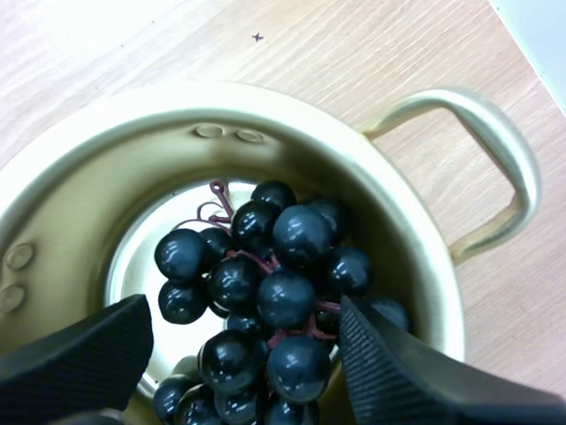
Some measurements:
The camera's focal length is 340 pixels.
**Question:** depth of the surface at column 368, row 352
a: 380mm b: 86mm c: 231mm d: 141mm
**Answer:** b

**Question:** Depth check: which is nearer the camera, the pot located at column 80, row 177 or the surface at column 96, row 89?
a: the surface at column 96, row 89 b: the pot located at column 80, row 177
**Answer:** b

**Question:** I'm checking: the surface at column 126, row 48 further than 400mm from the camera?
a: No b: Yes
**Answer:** a

